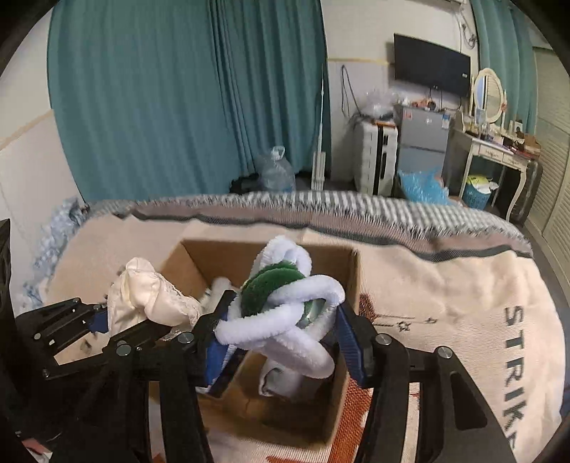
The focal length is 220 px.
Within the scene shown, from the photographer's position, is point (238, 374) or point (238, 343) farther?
point (238, 374)

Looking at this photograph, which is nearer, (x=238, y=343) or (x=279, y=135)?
(x=238, y=343)

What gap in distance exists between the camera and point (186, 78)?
1089 millimetres

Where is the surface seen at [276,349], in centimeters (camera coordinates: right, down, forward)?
(-0.4, 5.2, 9.4)

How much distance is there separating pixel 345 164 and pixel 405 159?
61.0 centimetres

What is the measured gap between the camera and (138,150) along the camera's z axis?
903mm

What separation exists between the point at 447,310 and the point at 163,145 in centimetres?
141.4

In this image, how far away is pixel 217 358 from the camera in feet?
0.25

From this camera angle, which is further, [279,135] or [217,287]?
[279,135]

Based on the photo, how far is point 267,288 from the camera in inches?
3.83

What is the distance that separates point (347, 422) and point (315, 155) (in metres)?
1.85

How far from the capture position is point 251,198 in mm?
491

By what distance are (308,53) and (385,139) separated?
987 mm

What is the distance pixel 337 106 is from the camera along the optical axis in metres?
1.54

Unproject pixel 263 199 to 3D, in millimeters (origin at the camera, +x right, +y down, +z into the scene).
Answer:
(-47, -88, 483)

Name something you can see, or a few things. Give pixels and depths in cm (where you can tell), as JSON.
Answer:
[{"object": "dressing table", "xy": [495, 150]}, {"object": "cream blanket", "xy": [445, 296], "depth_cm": 25.2}, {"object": "water jug", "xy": [276, 171]}, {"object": "small fridge", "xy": [422, 142], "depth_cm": 121.4}]

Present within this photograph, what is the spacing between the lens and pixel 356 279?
190 millimetres

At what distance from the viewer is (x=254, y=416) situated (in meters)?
0.18
